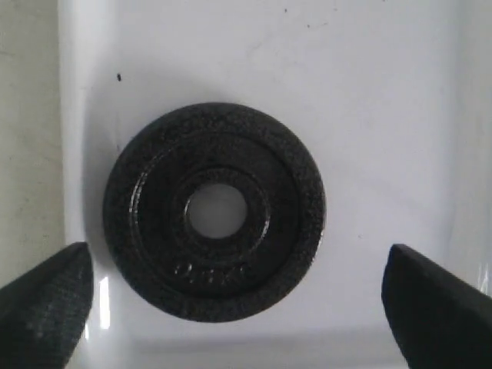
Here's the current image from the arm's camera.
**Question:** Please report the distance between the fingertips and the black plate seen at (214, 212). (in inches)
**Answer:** The black plate seen at (214, 212) is 1.9 inches away.

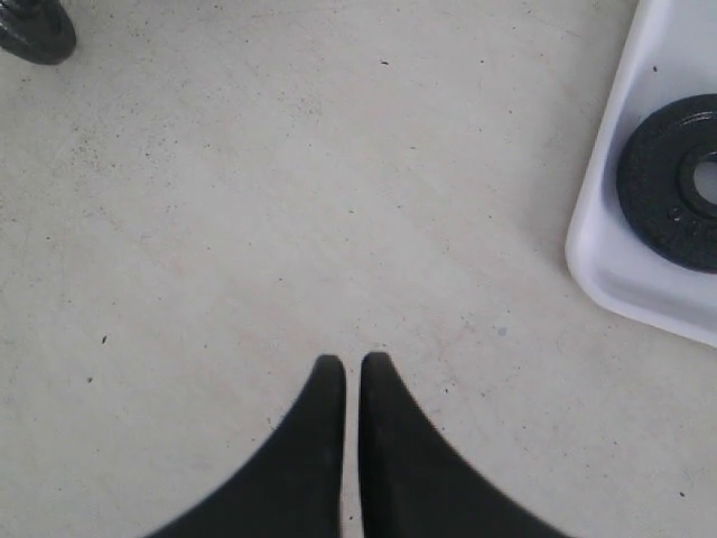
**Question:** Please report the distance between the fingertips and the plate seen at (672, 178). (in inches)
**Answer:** The plate seen at (672, 178) is 9.3 inches away.

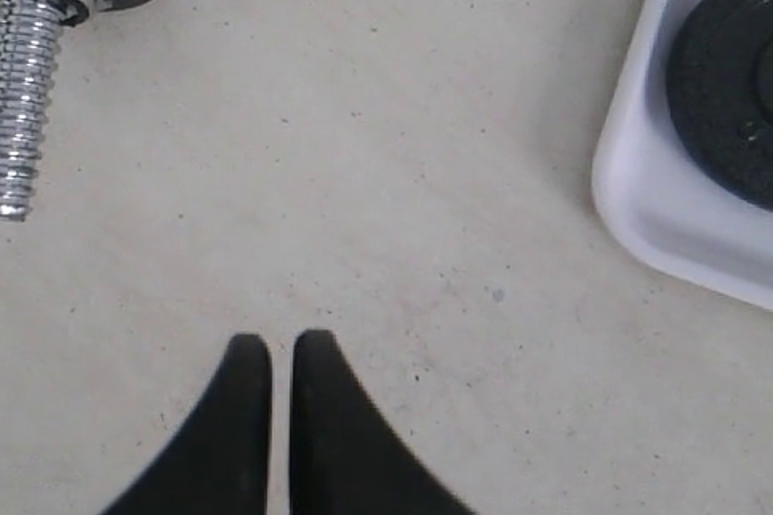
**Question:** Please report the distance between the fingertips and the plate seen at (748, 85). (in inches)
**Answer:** The plate seen at (748, 85) is 9.3 inches away.

